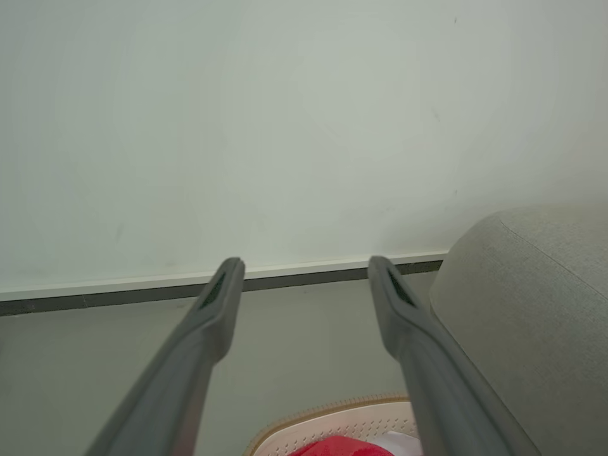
The spot at x=560, y=158 is at a depth of 79.9 cm.
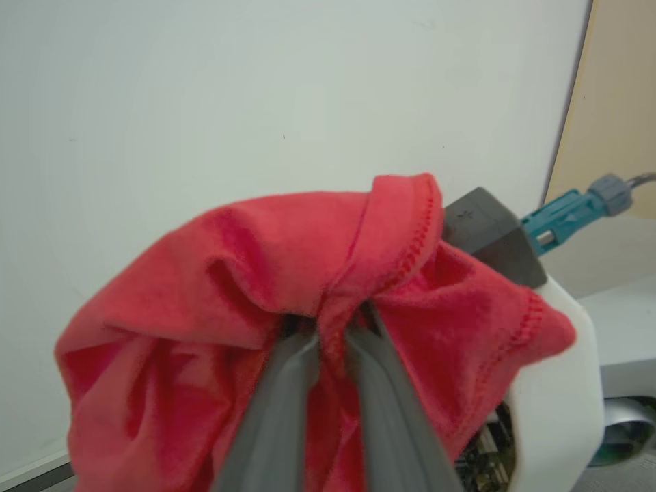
The spot at x=171, y=35 is at a depth of 52.2 cm.
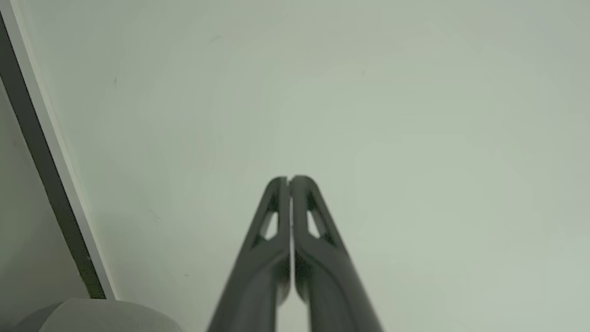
The spot at x=505, y=16 is at a depth of 57.2 cm.
